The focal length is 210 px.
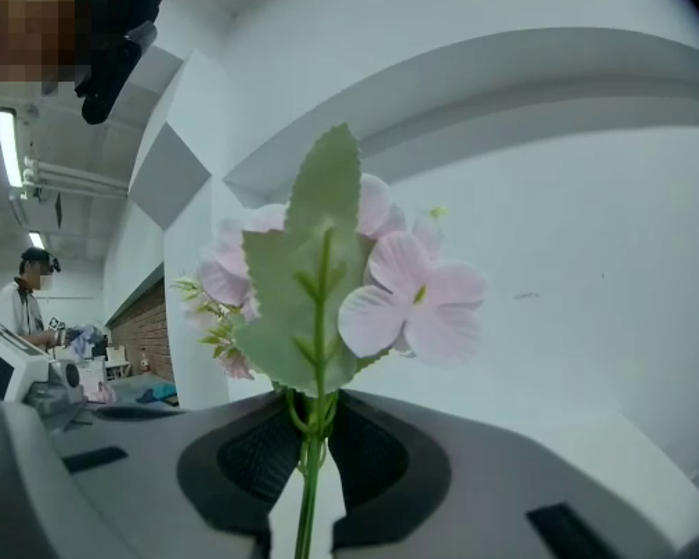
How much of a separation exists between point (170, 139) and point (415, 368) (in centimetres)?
79.2

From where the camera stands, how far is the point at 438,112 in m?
0.359

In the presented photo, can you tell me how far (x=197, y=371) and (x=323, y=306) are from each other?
0.581 m

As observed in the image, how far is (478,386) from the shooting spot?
340mm

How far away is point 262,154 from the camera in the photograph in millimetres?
404

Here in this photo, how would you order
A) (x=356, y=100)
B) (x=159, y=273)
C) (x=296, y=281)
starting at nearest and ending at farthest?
(x=296, y=281) → (x=356, y=100) → (x=159, y=273)

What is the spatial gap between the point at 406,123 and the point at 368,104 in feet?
0.320

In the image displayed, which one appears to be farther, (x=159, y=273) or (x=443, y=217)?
(x=159, y=273)

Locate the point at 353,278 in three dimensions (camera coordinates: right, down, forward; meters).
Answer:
(0.002, 0.000, 0.080)

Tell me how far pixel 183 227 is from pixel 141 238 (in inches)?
31.82

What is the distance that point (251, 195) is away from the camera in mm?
531

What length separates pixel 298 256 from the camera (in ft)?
0.242

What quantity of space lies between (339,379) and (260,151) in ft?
1.603

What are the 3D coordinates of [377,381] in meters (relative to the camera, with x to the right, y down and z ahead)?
(0.064, 0.219, 0.425)

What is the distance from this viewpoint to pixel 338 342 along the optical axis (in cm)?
7.9

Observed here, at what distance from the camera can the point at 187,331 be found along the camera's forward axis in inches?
18.01

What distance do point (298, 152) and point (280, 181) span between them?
4.42 inches

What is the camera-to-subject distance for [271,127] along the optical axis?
370mm

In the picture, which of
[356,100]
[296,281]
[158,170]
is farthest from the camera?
[158,170]

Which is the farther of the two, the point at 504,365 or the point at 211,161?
the point at 211,161

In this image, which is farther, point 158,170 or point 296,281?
point 158,170

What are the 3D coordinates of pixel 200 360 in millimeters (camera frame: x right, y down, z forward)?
(-377, 206, 428)

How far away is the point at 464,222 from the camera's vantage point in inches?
14.14
